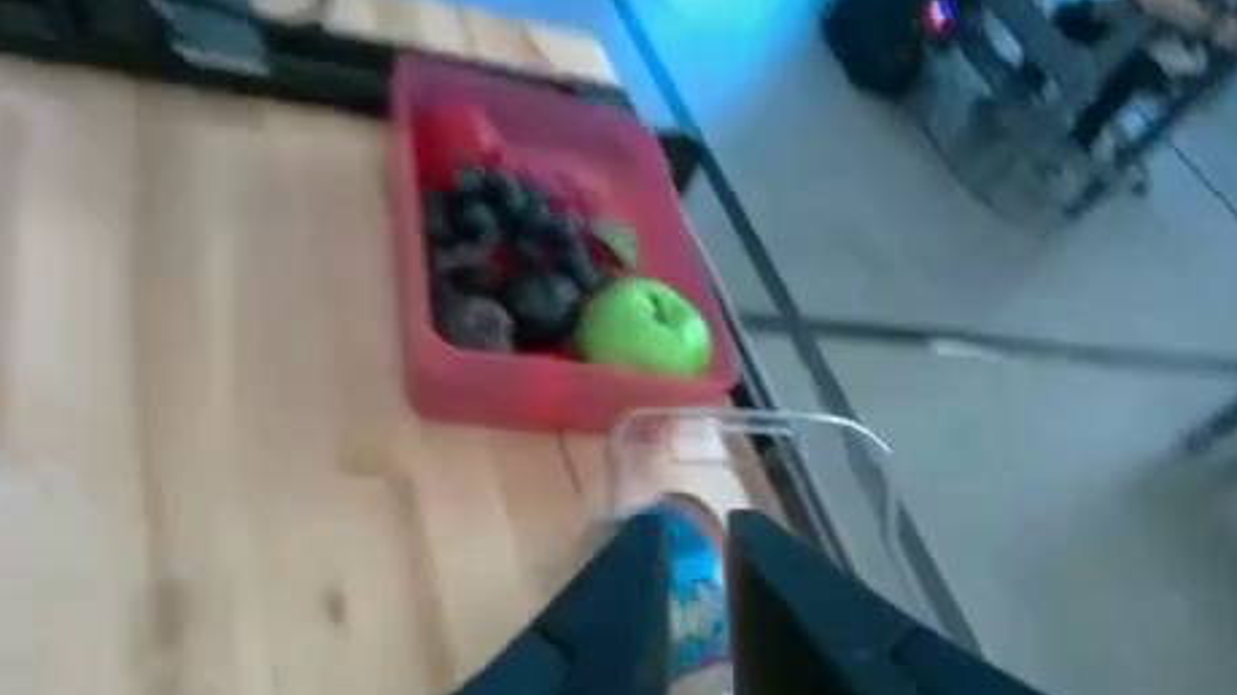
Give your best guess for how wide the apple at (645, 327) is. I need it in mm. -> Roughly 73 mm
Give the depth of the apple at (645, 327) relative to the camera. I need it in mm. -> Roughly 494 mm
